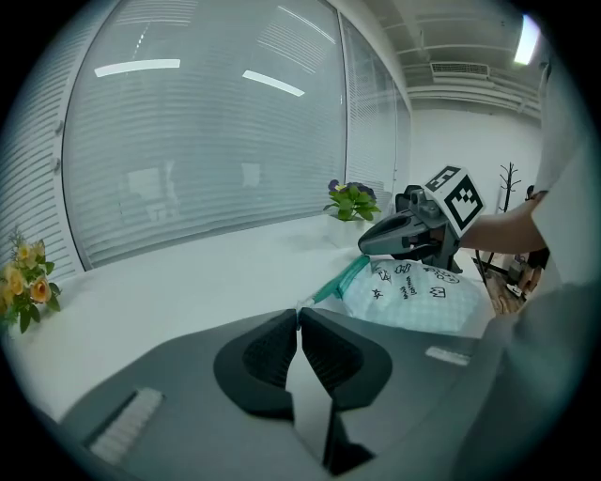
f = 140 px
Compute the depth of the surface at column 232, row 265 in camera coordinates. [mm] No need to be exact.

242 millimeters

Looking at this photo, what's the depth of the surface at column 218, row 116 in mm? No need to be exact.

289 millimeters

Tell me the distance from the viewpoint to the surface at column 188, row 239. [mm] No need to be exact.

340 millimeters

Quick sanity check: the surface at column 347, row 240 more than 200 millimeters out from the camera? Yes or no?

Yes

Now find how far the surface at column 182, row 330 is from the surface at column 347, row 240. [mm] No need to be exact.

325 millimeters

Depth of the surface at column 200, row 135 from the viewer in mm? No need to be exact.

281 millimeters

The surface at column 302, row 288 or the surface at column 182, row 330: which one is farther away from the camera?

The surface at column 302, row 288

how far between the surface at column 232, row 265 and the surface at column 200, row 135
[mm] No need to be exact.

358 millimeters

